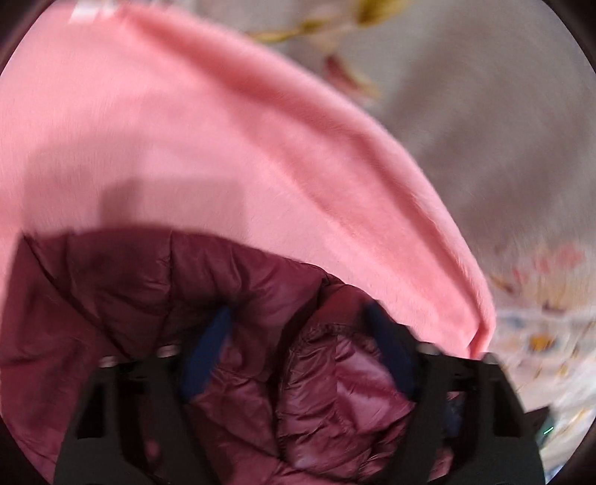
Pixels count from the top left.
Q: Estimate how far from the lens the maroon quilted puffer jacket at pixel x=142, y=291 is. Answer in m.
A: 0.093
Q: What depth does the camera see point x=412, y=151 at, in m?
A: 0.131
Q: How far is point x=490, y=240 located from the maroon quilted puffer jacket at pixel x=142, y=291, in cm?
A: 24.5
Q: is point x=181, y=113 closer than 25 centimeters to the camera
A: Yep
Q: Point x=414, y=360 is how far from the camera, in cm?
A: 6.7
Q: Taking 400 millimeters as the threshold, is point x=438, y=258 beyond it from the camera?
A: Nope
